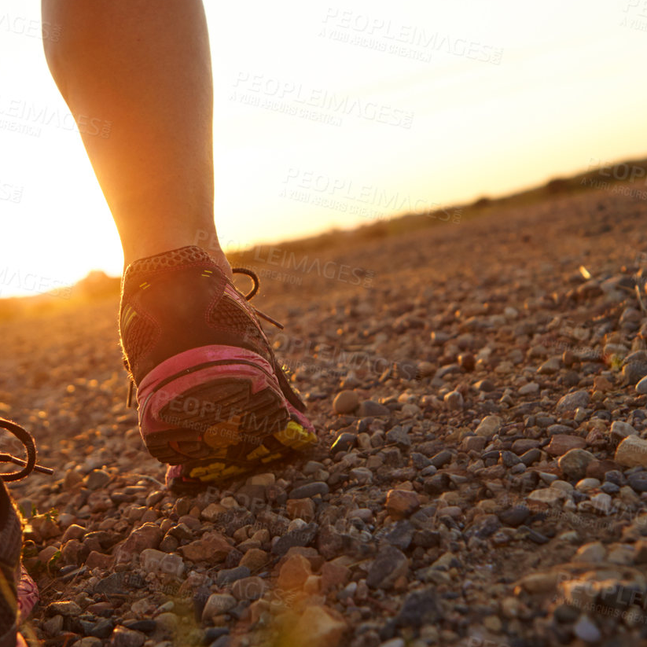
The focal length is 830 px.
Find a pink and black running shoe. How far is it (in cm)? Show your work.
Location: (204, 369)
Endpoints: (154, 256), (249, 469)
Apparent size = √((249 - 154)² + (469 - 256)²) = 233 px
Actual size ≈ 12.0 cm
Distance = focal length × actual size / apparent size = 830 × 12.0 / 233 = 42.7 cm
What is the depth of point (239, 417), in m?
0.417
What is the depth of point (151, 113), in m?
0.439
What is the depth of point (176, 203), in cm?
44.2
